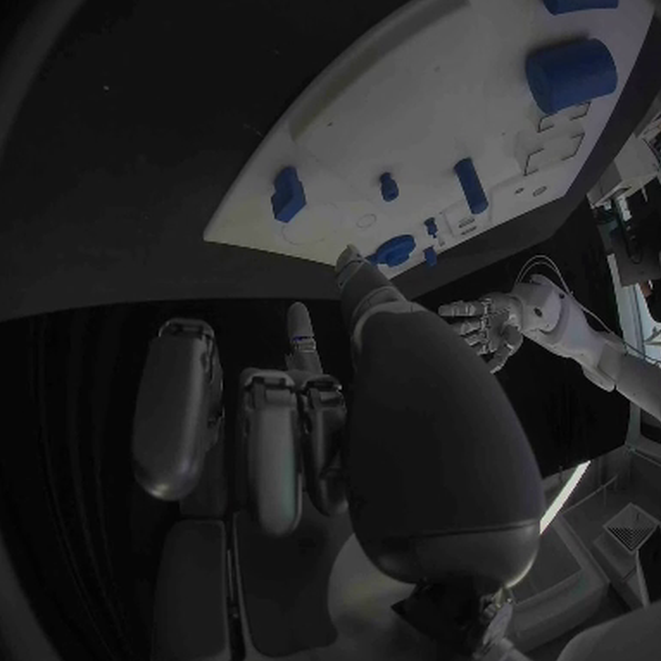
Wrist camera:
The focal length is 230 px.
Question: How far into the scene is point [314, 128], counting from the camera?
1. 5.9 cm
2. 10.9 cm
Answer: 2

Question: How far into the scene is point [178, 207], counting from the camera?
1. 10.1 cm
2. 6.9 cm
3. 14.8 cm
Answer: 3

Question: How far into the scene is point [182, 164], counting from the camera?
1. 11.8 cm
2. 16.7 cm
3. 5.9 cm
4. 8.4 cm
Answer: 1

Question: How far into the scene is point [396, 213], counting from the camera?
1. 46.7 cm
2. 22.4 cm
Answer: 2

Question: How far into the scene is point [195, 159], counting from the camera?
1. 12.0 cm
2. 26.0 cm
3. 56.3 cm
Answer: 1

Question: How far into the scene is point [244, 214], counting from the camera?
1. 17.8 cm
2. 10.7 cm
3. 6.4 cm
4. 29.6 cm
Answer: 1

